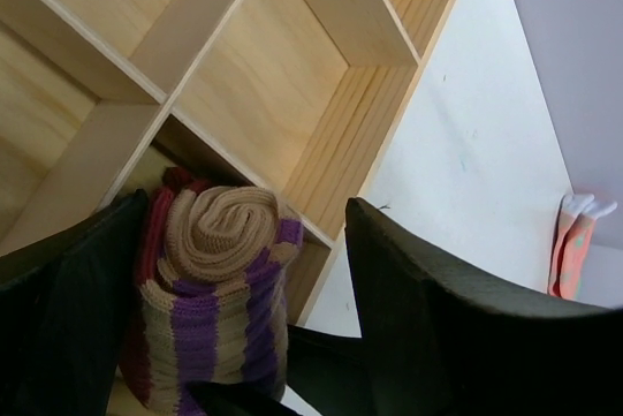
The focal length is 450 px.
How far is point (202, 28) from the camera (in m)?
0.159
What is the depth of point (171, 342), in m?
0.141
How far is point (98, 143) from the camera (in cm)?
15.6
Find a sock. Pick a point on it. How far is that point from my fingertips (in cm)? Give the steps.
Where the fingertips would meet: pixel (245, 205), depth ≈ 14.9 cm
Sock: pixel (572, 203), depth ≈ 62.8 cm
Forward = object depth - fingertip depth = 62.8 - 14.9 = 47.9 cm
Right of the fingertips ≈ 44.2 cm
Down from the fingertips ≈ 5.5 cm
Distance = sqrt(forward^2 + right^2 + down^2) = sqrt(47.9^2 + 44.2^2 + 5.5^2) = 65.4 cm
